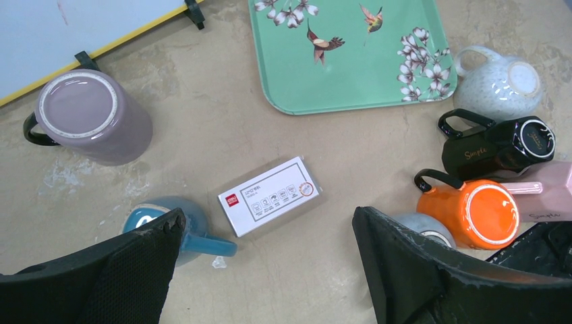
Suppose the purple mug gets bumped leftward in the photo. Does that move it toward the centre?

no

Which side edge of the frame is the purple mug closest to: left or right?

left

